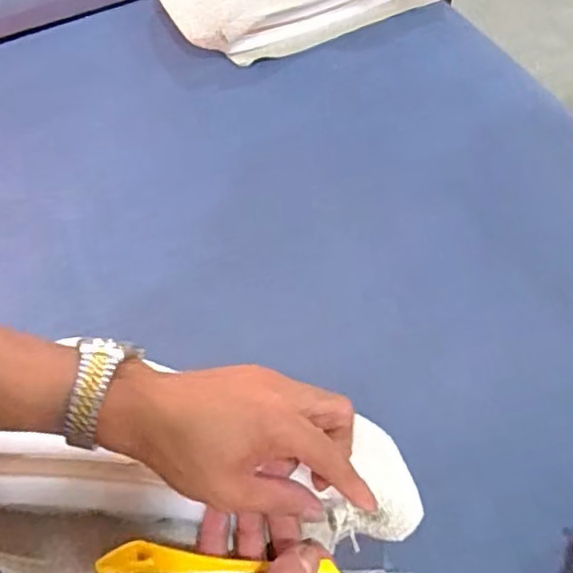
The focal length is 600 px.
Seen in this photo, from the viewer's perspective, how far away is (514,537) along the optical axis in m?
0.56

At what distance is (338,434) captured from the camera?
37.0 centimetres

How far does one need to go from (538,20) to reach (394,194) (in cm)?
160.9

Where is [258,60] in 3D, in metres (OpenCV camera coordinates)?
(-0.039, -0.317, 0.810)

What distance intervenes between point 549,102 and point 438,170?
0.600 feet

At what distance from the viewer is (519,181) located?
2.319 ft

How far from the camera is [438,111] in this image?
29.95 inches

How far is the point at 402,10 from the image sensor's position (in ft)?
2.90

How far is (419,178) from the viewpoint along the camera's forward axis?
71.5 cm

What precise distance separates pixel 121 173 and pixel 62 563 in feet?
1.58

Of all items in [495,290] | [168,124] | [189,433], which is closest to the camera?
[189,433]

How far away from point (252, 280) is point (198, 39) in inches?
13.92

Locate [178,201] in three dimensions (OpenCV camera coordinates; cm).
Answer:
(-13.2, -10.5, 72.2)

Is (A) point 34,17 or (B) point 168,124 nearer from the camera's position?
(B) point 168,124

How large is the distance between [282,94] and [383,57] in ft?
0.53

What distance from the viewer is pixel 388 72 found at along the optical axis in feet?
2.63

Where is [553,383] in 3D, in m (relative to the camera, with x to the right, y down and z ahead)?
(0.252, 0.088, 0.615)

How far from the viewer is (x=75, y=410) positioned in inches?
12.76

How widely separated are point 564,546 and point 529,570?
3.5cm

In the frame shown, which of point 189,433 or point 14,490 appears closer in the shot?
point 189,433

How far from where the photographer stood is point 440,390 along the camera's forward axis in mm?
621

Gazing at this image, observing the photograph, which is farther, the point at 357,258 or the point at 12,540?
the point at 357,258

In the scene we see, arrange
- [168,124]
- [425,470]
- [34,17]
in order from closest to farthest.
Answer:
1. [425,470]
2. [168,124]
3. [34,17]
